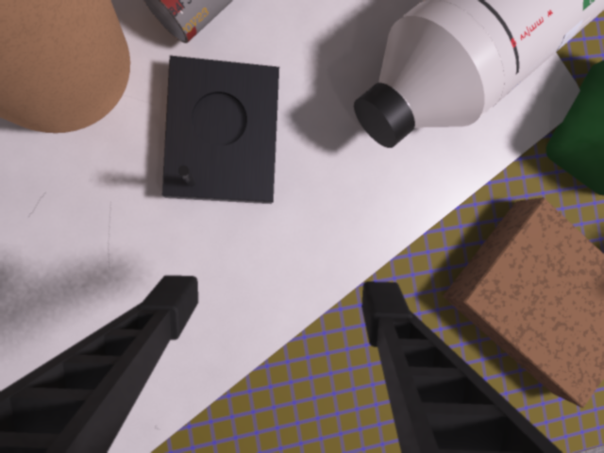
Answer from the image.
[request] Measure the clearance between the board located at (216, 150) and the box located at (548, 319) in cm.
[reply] 11.4 centimeters
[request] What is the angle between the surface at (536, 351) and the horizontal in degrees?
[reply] 0 degrees
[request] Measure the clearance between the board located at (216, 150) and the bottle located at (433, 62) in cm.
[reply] 4.0 centimeters
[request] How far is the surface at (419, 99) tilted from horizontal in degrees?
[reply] 39 degrees
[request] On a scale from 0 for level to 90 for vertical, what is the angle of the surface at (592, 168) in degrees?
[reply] 90 degrees
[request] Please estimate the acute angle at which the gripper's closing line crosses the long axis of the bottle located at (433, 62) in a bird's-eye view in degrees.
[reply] 42 degrees
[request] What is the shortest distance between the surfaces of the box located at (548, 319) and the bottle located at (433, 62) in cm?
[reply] 5.9 centimeters
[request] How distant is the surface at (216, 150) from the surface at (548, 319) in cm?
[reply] 20.1 centimeters
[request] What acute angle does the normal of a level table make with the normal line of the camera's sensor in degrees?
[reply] 9 degrees
